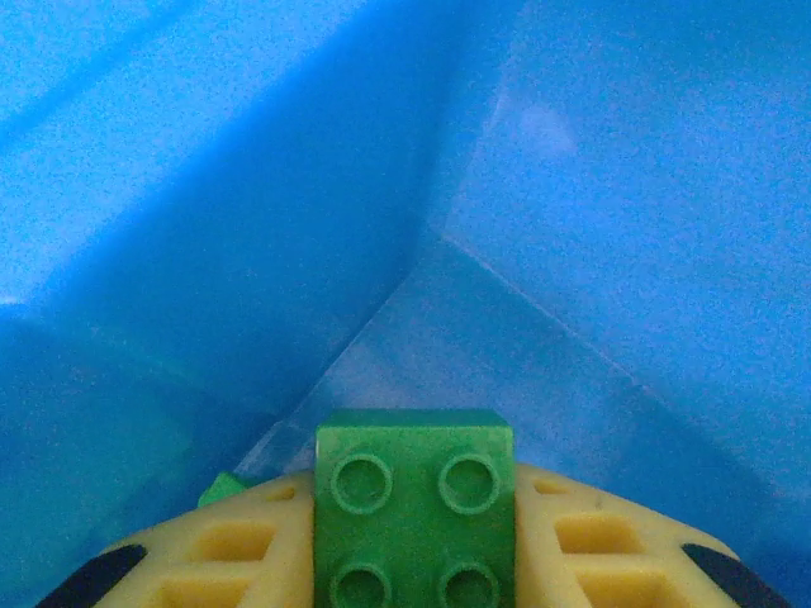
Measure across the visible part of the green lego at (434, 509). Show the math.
Physical size ≈ 3.0 cm
Edge pixels: (316, 509), (513, 509)
Size in the image = 513 − 316 = 197 px
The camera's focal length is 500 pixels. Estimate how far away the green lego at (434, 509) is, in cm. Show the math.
Distance from the camera = focal length × physical size / size in the image = 500 × 3.0 / 197 = 7.6 cm
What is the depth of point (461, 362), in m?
0.145
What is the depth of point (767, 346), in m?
0.102
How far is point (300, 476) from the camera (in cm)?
8.5
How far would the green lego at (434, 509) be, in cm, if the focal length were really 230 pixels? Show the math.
Distance from the camera = focal length × physical size / size in the image = 230 × 3.0 / 197 = 3.5 cm
